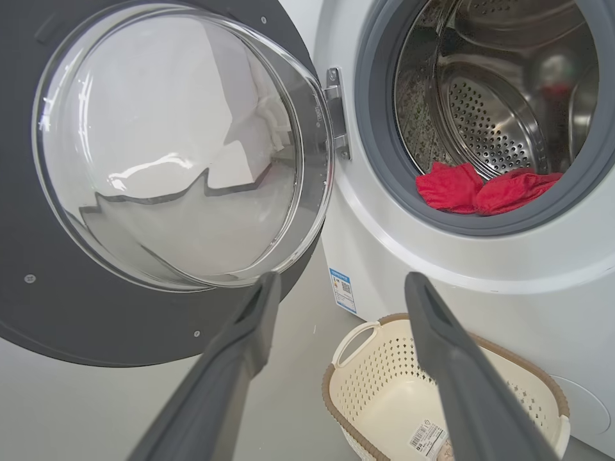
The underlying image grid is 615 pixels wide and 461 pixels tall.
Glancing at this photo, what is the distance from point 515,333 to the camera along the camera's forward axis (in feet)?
1.288

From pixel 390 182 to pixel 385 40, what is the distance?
19.3 cm

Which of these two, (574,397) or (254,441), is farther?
(254,441)

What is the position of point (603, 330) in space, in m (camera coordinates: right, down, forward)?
(0.316, 0.108, 0.302)

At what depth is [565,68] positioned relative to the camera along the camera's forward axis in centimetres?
49.2

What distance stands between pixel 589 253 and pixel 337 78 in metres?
0.381

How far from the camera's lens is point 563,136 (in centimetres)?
53.3

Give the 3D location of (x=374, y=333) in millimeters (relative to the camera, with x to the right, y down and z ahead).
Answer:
(110, 170, 509)

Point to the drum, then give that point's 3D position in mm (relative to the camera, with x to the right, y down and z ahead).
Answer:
(498, 114), at (392, -238, 605)

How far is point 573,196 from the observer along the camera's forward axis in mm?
287

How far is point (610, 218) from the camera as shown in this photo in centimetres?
27.1

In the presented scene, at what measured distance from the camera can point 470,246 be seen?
411mm

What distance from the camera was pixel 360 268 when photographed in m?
0.600

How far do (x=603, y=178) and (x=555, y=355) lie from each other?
227 millimetres

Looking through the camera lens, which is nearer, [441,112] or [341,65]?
[341,65]

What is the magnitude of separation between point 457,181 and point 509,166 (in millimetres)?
279

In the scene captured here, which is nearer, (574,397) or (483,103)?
(574,397)

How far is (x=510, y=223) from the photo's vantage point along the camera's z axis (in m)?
0.353
